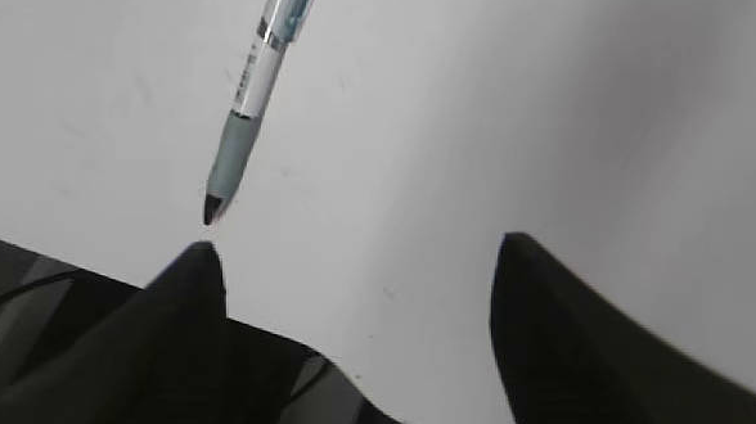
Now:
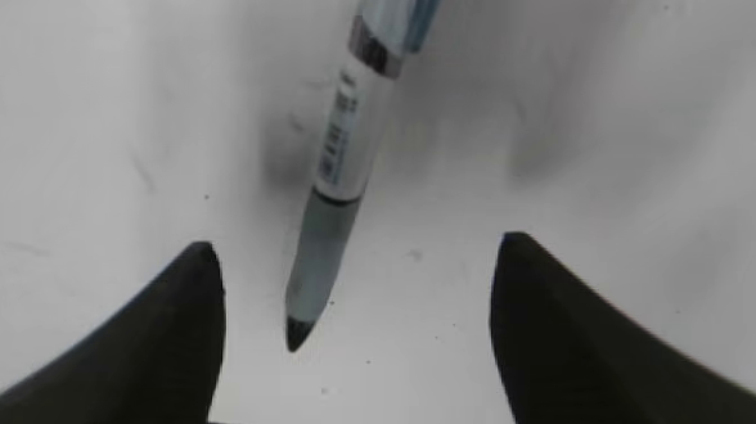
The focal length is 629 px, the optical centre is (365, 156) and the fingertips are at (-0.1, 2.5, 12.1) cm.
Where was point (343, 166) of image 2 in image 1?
[247, 93]
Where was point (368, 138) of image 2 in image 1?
[262, 82]
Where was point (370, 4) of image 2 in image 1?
[268, 13]
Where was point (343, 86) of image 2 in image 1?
[251, 50]
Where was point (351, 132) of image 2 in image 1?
[252, 74]
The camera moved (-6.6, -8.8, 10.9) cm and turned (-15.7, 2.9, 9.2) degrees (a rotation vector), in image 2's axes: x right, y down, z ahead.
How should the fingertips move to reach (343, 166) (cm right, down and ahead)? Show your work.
Match in image 1: (247, 93)
Lens distortion: small
Corrected for the turn = (247, 93) rotated by (15.7, -2.9, -9.2) degrees = (181, -67)
Shift in y = -67 - 166 = -233 px
Pixels from centre = -67 - 156 = -223 px
Depth = (focal length * move down - pixels from centre * move ahead) / shift = (629 * (-8.8) - (-223) * 10.9) / (-233) = (-5535.2 - (-2430.7)) / (-233) = -3104.5 / (-233) = 13.3 cm
Right of the camera = (x - centre x) * depth / focal length = (343 - 365) * 13.3 / 629 = -0.5 cm
Down from the camera = (y - centre y) * depth / focal length = (166 - 156) * 13.3 / 629 = 0.2 cm
Offset = (right, down, depth) - fingertips = (-0.5, 0.2, 13.3) - (-0.1, 2.5, 12.1) = (-0.4, -2.3, 1.2) cm
If I closed now, would that point be between the fingertips? no
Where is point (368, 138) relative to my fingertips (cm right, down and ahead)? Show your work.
Match in image 1: (262, 82)
Lens distortion: small
Corrected for the turn = (262, 82) rotated by (15.7, -2.9, -9.2) degrees = (194, -82)
Shift in y = -82 - 138 = -220 px
Pixels from centre = -82 - 156 = -238 px
Depth = (focal length * move down - pixels from centre * move ahead) / shift = (629 * (-8.8) - (-238) * 10.9) / (-220) = (-5535.2 - (-2594.2)) / (-220) = -2941 / (-220) = 13.4 cm
Right of the camera = (x - centre x) * depth / focal length = (368 - 365) * 13.4 / 629 = 0.1 cm
Down from the camera = (y - centre y) * depth / focal length = (138 - 156) * 13.4 / 629 = -0.4 cm
Offset = (right, down, depth) - fingertips = (0.1, -0.4, 13.4) - (-0.1, 2.5, 12.1) = (0.2, -2.9, 1.3) cm
If I closed now, would that point be between the fingertips? no
